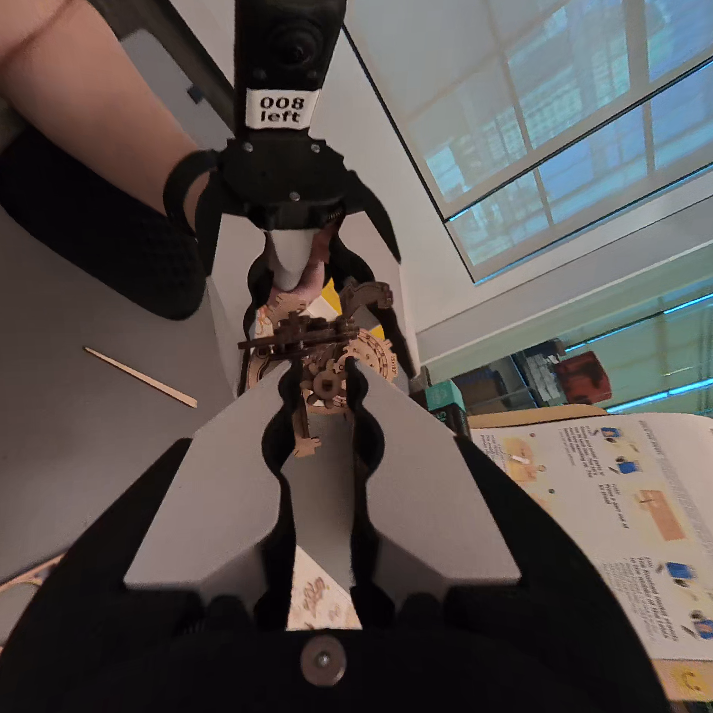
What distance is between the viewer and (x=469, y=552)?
6.6 centimetres

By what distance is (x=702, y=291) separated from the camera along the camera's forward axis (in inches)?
154.19

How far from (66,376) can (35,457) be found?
0.064 metres

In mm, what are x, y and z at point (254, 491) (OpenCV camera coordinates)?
(-22, 29, 76)

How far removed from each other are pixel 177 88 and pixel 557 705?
28.72 inches

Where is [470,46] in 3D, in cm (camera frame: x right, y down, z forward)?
(64.4, -179.5, 254.4)

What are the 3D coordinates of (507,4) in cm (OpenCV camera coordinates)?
(80.8, -191.1, 242.9)

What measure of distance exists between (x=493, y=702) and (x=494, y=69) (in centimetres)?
323.1

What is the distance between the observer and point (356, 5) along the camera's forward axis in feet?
7.833

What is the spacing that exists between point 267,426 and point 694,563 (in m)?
0.543

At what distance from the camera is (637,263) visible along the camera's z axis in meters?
3.181

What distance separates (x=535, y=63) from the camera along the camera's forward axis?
2.628 meters

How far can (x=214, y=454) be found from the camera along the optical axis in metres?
0.085

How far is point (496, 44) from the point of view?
2.551 m

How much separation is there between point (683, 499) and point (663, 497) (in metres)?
0.020

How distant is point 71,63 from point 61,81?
1.5cm

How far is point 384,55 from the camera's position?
8.292ft

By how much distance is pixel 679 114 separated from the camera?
2876mm
